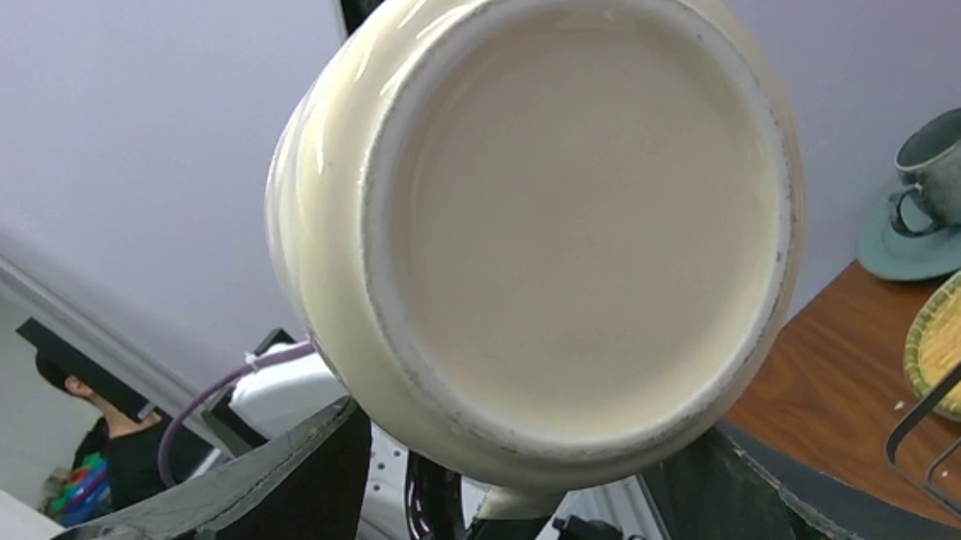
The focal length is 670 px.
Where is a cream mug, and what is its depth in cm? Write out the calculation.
Location: (534, 183)
Edges: (316, 345), (788, 106)
Apparent size = sqrt((788 - 316)**2 + (345 - 106)**2) = 529 px
True size ~ 7.9 cm
Depth = focal length * true size / apparent size = 670 * 7.9 / 529 = 10.0 cm
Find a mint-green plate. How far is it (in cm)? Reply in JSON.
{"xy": [893, 256], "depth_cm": 69.5}
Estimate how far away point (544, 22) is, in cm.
8.8
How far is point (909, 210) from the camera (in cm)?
71.2
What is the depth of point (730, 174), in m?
0.103
